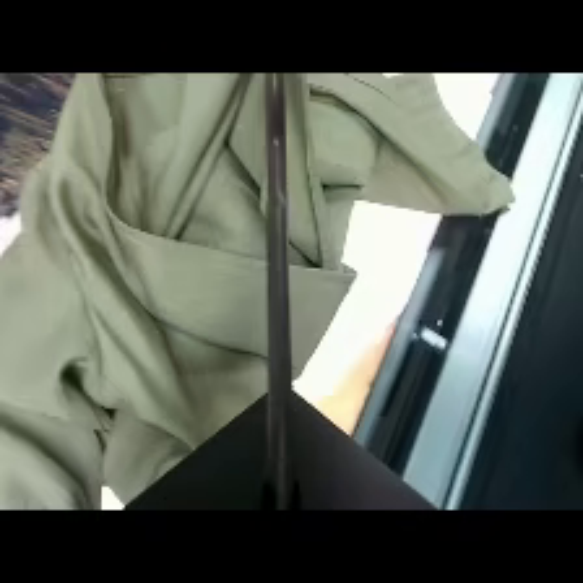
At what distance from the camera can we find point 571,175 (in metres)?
0.53

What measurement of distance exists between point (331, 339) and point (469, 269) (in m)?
0.13

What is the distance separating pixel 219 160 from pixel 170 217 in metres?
0.05

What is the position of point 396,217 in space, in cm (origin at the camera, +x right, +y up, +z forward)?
(9.8, 6.7, 49.2)

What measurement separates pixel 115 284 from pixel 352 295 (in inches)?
6.89

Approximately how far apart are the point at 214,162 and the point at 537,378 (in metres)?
0.28

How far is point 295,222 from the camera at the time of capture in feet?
1.40

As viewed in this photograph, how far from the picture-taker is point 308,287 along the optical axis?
0.40m

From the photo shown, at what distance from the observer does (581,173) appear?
1.735ft

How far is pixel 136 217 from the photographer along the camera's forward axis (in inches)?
15.98

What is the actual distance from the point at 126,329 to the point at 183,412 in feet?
0.20

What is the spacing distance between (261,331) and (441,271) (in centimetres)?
16.3

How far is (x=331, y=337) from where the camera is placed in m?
0.45

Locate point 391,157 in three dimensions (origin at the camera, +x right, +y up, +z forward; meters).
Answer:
(0.091, 0.111, 0.479)

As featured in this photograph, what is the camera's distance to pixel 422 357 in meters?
0.45

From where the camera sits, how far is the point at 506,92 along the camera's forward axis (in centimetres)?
56.3

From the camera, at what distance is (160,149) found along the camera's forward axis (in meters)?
0.41

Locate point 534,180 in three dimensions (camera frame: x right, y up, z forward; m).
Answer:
(0.220, 0.102, 0.524)
